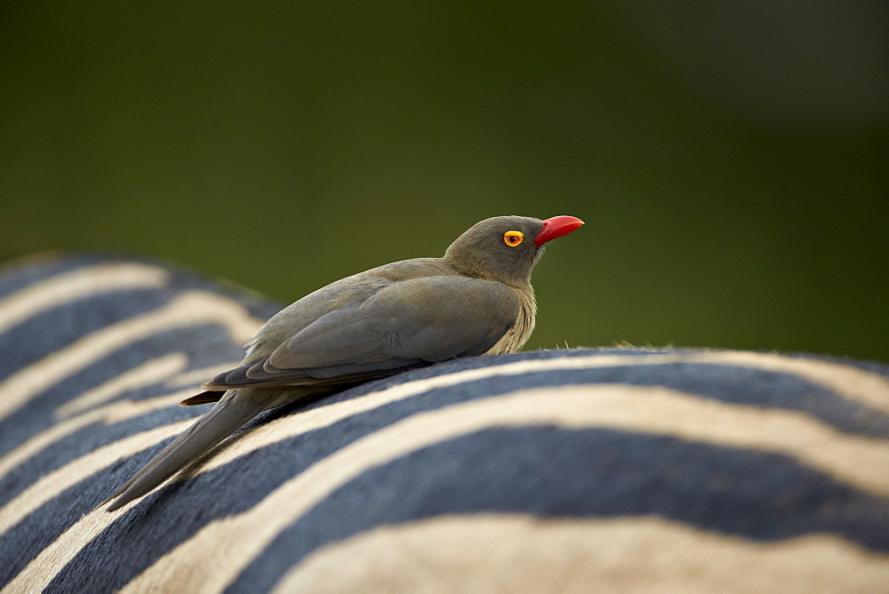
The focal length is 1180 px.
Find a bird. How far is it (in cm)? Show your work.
Location: (372, 333)
Edges: (102, 503), (582, 222)
Span in the image = √((582 - 102)² + (503 - 222)²) = 556 px
True span ≈ 18.5 cm
Distance = focal length · true span / span in the image = 1180 · 18.5 / 556 = 39.3 cm
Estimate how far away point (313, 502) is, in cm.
32.8
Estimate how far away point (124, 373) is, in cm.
54.4
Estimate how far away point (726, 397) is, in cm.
32.1
